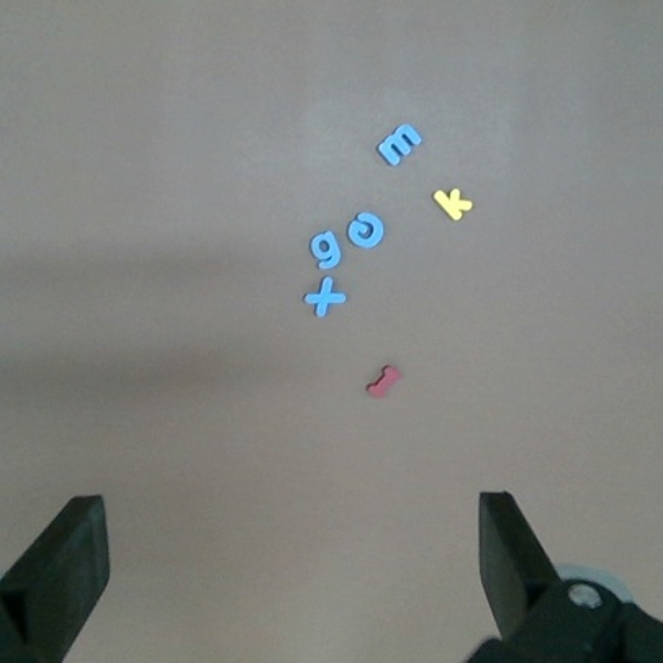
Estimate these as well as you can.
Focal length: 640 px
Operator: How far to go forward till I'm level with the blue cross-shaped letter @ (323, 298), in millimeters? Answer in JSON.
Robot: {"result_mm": 433}
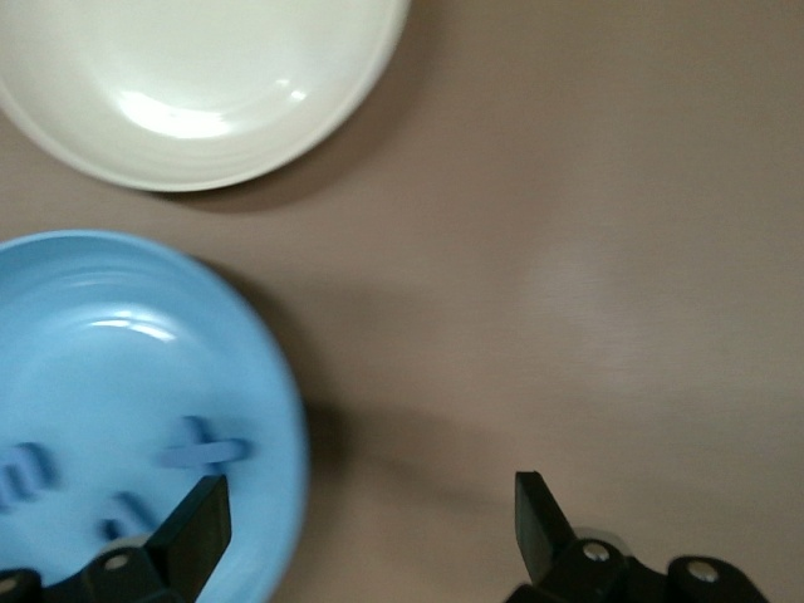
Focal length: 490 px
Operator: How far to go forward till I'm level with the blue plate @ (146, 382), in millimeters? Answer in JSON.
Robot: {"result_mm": 66}
